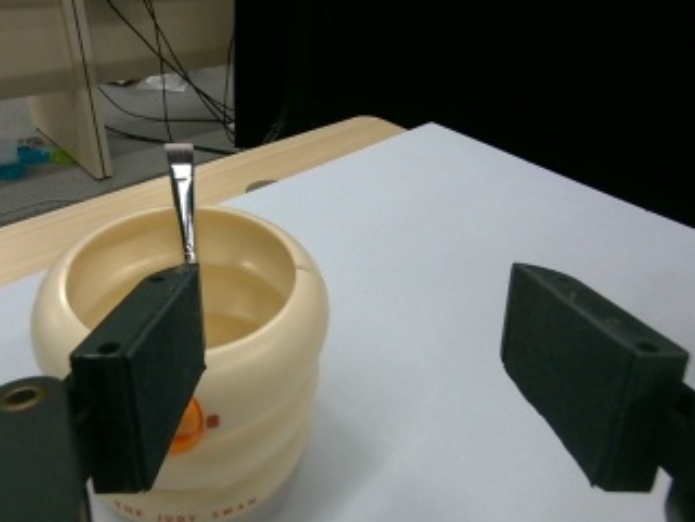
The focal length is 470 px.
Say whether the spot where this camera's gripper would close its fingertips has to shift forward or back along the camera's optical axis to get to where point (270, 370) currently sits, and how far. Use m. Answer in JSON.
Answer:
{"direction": "forward", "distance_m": 0.031}

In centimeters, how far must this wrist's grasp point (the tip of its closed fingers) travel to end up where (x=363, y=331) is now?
18.0

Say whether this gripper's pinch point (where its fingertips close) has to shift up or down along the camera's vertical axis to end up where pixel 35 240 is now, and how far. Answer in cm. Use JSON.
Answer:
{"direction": "up", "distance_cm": 2.3}

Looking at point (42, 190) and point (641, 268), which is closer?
point (641, 268)

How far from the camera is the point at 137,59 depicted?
4.883 ft

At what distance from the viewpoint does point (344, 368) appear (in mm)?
266

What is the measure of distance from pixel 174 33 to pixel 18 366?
1576 mm

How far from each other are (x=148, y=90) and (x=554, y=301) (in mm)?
2494

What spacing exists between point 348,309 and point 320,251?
2.49 inches

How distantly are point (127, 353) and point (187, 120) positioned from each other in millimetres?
2124

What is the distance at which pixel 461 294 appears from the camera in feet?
1.093

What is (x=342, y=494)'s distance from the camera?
0.209 metres

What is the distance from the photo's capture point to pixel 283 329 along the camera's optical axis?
0.492ft

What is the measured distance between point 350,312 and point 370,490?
0.114 m

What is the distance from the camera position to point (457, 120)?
1.048 meters

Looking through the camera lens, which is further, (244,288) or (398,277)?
(398,277)

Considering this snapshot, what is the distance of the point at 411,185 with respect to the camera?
1.473 feet

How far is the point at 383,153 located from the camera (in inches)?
19.63

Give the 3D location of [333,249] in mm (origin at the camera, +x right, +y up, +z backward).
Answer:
(-11, 9, -353)

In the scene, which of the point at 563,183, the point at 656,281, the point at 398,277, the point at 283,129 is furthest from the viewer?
the point at 283,129

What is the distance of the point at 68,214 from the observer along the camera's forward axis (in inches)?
14.92

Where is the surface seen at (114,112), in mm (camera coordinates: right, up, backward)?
(-1014, 646, -1976)

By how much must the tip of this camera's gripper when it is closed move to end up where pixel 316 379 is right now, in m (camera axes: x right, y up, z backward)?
(-0.015, -0.041, -0.079)

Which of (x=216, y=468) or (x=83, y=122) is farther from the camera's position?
(x=83, y=122)

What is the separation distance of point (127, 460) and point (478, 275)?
1.026 ft

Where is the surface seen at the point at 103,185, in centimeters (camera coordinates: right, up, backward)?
(-84.5, 25.9, -157.3)

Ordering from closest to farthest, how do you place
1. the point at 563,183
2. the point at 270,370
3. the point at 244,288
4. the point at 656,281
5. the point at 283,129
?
the point at 270,370 < the point at 244,288 < the point at 656,281 < the point at 563,183 < the point at 283,129
